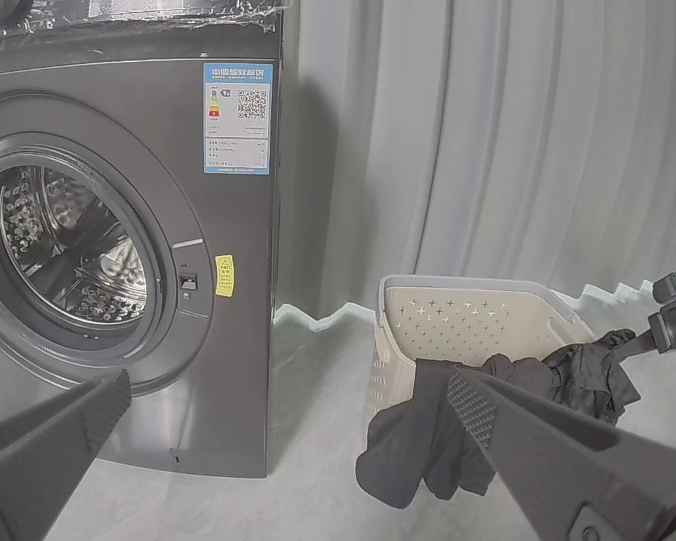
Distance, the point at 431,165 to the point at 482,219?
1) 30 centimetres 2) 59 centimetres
1

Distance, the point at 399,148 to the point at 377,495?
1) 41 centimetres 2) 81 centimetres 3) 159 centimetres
2

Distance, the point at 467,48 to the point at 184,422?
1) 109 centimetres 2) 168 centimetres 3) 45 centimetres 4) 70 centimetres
1

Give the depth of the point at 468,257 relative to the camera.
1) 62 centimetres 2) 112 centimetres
2

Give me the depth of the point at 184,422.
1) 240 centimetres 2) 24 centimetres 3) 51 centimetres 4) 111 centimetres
3

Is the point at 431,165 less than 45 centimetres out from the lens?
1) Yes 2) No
2

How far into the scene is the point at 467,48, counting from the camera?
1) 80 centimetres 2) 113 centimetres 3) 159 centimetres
1

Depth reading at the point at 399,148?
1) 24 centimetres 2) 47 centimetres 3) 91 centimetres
3

